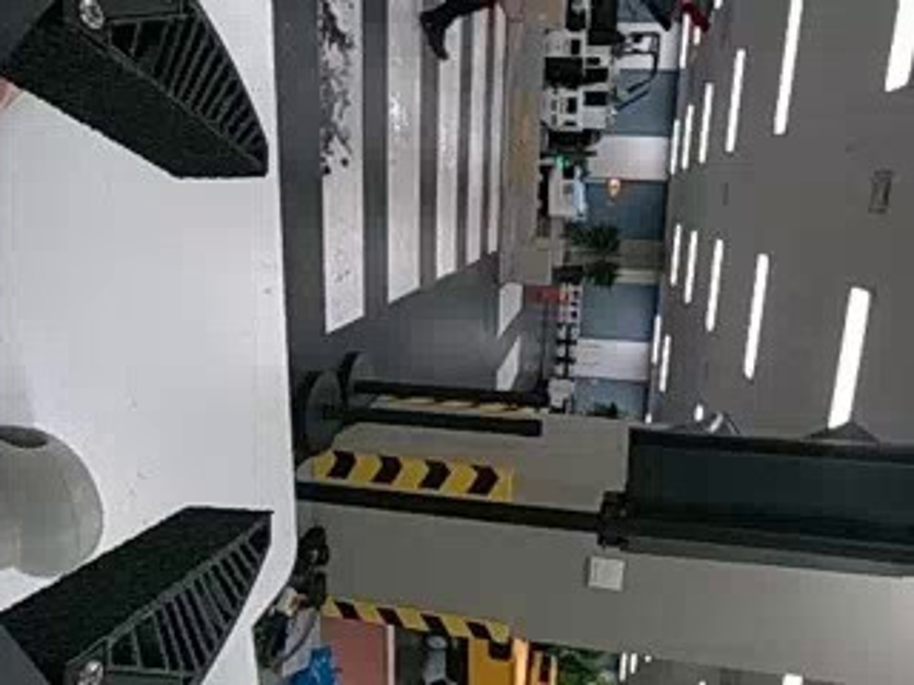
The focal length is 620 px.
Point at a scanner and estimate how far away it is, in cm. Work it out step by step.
Location: (41, 500)
Edges: (36, 577), (43, 432)
Apparent size = sqrt((43 - 36)^2 + (577 - 432)^2) = 145 px
Physical size: about 7.0 cm
Distance from the camera = focal length * physical size / apparent size = 620 * 7.0 / 145 = 29.9 cm
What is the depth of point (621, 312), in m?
14.505
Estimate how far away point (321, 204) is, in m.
2.359
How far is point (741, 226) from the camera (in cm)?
714.5
